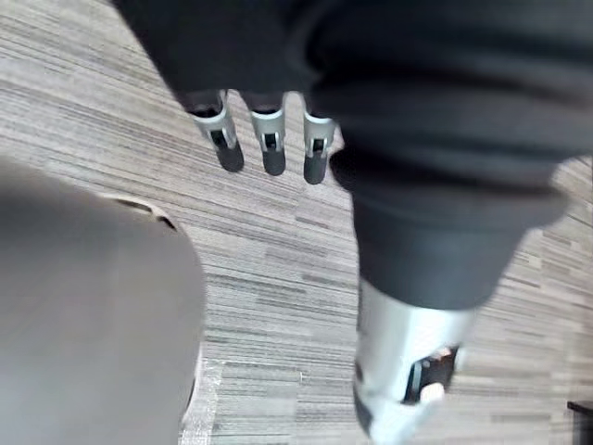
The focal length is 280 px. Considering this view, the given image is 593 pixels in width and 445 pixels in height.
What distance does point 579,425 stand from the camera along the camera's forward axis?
890 millimetres

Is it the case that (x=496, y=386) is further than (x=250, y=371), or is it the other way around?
(x=496, y=386)

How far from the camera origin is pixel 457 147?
0.061 m

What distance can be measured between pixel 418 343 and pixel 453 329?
0.012 metres

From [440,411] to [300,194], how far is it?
1.975 ft

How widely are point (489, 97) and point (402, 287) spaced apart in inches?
2.14

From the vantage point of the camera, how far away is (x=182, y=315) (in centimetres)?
12.0

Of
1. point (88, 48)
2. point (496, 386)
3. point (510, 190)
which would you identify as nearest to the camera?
point (510, 190)

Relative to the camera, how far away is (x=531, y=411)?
798mm

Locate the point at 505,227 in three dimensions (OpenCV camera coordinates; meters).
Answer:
(0.051, -0.001, 0.071)

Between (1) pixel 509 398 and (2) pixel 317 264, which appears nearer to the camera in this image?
(2) pixel 317 264

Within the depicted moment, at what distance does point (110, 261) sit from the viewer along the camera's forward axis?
9.2cm

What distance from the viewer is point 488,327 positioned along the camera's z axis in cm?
75.8

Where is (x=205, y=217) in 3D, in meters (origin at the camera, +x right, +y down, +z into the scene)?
(-0.169, -0.025, 0.477)

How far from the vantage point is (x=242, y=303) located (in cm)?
49.0

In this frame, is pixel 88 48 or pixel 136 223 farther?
pixel 88 48

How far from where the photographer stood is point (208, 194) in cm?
48.3

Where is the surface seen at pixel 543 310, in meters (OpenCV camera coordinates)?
(0.734, 0.240, 0.864)

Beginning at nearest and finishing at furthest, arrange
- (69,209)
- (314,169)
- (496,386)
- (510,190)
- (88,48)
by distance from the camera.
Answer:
(510,190), (69,209), (314,169), (88,48), (496,386)

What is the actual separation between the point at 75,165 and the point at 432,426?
0.861 metres

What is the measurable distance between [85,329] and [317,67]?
0.318ft

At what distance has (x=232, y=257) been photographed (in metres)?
0.490

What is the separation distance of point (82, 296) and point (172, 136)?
0.452 m
